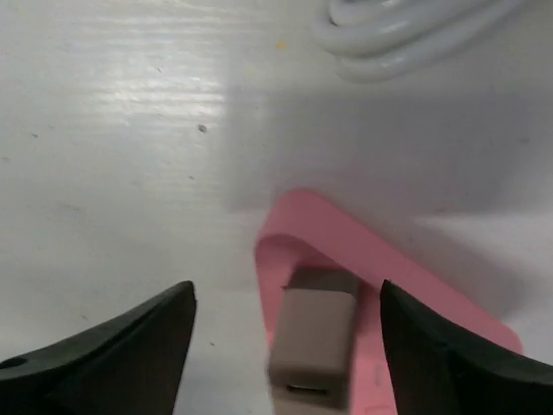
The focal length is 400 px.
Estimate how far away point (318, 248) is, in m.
0.148
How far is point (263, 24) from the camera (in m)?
0.131
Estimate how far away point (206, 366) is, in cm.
25.0
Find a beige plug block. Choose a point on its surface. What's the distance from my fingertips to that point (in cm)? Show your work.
Where the fingertips would meet: at (285, 292), depth ≈ 14.9 cm
Beige plug block: at (309, 367), depth ≈ 12.4 cm
Ahead = object depth - fingertip depth = 12.4 - 14.9 = -2.5 cm
Right of the fingertips ≈ 0.8 cm
Down from the fingertips ≈ 2.0 cm
Distance = √(ahead² + right² + down²) = √((-2.5)² + 0.8² + 2.0²) = 3.3 cm
